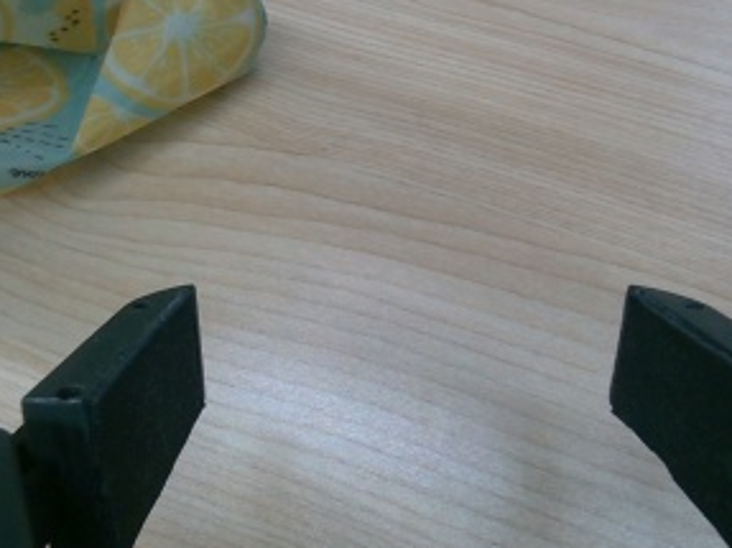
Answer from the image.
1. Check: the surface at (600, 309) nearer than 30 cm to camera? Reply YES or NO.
YES.
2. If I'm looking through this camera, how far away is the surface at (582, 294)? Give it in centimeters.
14.6 cm.
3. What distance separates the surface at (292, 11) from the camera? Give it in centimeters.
20.4 cm.
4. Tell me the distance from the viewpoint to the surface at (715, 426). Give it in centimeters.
7.4 cm.
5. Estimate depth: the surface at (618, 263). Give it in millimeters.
150 mm.
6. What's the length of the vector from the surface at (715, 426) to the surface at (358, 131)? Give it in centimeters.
13.0 cm.
